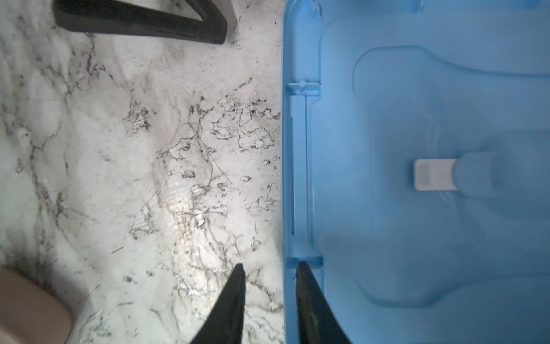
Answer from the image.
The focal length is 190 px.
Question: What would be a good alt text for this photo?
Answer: A black two-fingered gripper hovers over a marble-patterned surface beside a blue tray-like container holding a small pale object.

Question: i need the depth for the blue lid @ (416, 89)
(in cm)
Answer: 12.4 centimetres

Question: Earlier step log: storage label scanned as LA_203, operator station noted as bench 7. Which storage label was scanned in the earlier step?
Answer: The scanned storage label was LA_203.

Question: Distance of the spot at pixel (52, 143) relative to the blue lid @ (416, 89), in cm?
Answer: 25.3 centimetres

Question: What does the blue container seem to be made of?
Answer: It seems to be made of molded plastic.

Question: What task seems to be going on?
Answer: Handling small items around a blue container

